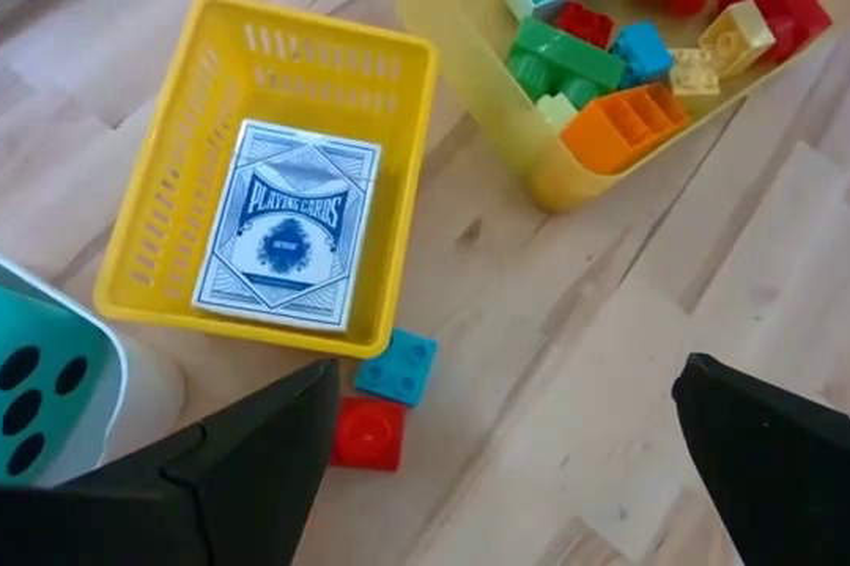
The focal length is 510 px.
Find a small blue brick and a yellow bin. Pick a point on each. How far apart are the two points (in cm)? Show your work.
Small blue brick: pixel (391, 378), depth ≈ 23.7 cm
Yellow bin: pixel (279, 65), depth ≈ 25.8 cm
Offset in the image plane ≈ 16.6 cm
Depth offset = 25.8 − 23.7 = 2.1 cm
Distance = √(offset in the image plane² + depth offset²) = √(16.6² + 2.1²) = 16.7 cm
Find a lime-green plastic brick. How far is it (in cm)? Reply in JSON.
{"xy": [556, 65], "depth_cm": 28.1}
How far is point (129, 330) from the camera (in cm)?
24.3
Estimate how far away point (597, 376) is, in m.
0.28
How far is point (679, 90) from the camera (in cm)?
30.1
